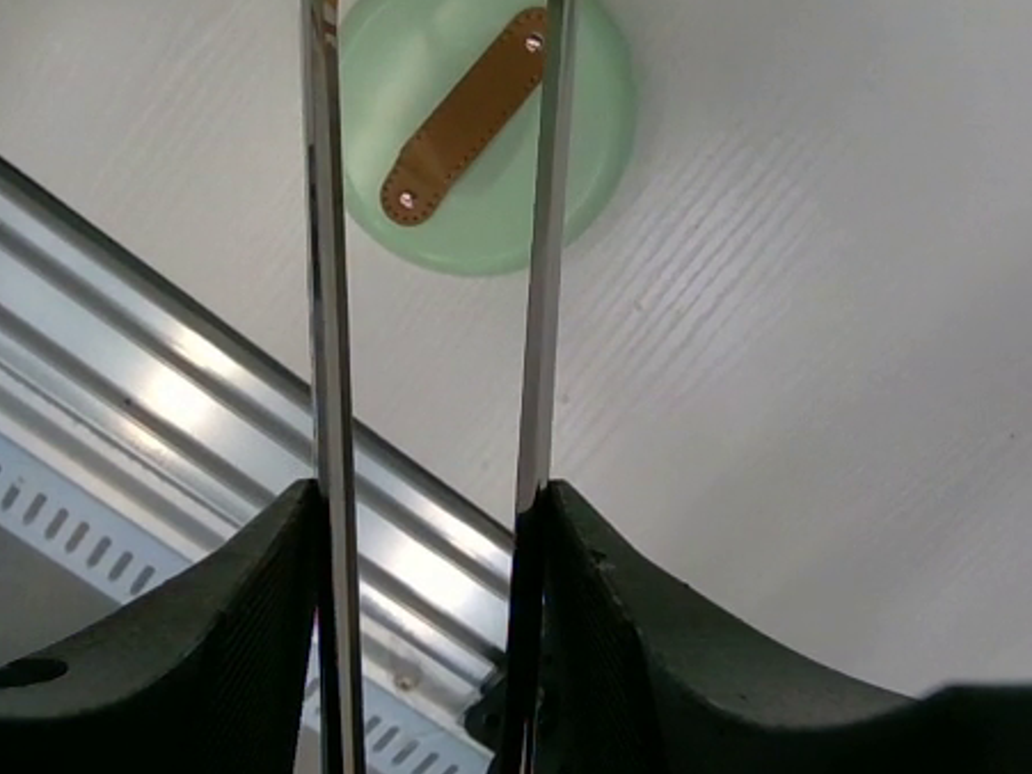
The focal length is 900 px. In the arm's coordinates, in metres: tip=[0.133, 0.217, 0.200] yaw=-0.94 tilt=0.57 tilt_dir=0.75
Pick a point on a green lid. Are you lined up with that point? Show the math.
Green lid: at (417, 30)
Spot straight below the gripper: (472, 277)
Offset right in the picture ≈ -0.018 m
Offset up in the picture ≈ 0.080 m
Picture right, in the arm's axes = (cos(yaw), sin(yaw)) = (cos(-0.94), sin(-0.94)) = (0.590, -0.808)
Picture up, in the arm's axes = (-sin(yaw), cos(yaw)) = (0.808, 0.590)
Move = offset right × picture right + offset up × picture up = -0.018 × (0.590, -0.808) + 0.080 × (0.808, 0.590) = (0.054, 0.062) m
Goal = tip + move = (0.133, 0.217) + (0.054, 0.062) = (0.187, 0.279) m
Length of the move = √(0.054² + 0.062²) = 0.082 m
Lined up (within 0.02 m)? 0.082 ≥ 0.02, so no
